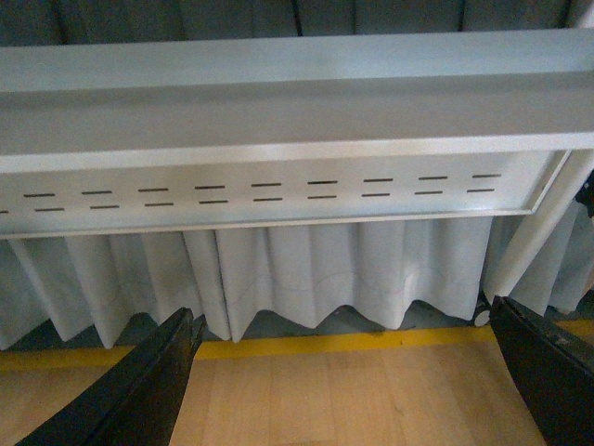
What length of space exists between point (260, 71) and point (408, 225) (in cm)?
42.0

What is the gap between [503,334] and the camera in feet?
0.306

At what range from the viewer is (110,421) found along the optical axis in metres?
0.064

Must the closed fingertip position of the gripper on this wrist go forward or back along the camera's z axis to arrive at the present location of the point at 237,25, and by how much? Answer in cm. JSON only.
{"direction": "forward", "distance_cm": 44.0}

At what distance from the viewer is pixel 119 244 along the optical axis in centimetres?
72.6

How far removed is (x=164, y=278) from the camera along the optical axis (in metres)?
0.702

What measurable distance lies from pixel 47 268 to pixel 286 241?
45.2cm

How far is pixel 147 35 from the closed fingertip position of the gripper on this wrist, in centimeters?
59.0

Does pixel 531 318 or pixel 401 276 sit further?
pixel 401 276

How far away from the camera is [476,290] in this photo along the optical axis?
2.271 ft

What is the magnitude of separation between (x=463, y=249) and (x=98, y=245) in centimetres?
70.4

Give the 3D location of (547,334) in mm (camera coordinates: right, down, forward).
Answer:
(54, 23, 79)

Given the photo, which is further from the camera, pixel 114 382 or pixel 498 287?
pixel 498 287

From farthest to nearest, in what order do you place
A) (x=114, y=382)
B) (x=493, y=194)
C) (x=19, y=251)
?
(x=19, y=251)
(x=493, y=194)
(x=114, y=382)

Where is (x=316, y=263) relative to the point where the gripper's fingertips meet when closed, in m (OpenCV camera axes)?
(0.033, 0.052, 0.670)

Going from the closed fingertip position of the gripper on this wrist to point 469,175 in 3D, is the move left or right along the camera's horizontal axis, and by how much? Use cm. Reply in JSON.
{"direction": "right", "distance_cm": 24.8}

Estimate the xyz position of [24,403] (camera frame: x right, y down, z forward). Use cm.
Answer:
(-53.7, 34.7, 72.1)

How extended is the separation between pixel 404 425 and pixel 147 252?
558mm

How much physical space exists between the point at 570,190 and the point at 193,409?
73.3 cm

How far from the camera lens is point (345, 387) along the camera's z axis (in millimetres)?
710

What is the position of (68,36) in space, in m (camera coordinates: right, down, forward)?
(-0.339, -0.282, 0.541)

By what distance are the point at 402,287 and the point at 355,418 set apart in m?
0.252

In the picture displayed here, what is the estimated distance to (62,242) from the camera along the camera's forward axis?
2.301ft

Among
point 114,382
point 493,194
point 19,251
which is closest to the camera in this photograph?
point 114,382

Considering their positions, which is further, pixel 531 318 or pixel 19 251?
pixel 19 251

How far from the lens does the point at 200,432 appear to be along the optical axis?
2.120ft

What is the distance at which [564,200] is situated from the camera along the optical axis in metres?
0.560
